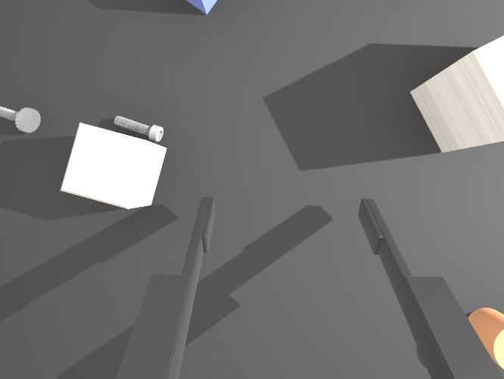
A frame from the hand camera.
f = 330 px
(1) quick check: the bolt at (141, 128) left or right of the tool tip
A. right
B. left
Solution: B
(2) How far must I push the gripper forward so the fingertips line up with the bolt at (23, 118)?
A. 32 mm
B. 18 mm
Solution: A
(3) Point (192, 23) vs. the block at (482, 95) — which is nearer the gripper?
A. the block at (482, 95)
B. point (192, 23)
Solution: A
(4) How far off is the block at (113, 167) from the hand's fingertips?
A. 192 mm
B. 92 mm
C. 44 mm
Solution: B
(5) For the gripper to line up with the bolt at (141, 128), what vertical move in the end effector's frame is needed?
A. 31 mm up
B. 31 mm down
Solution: A
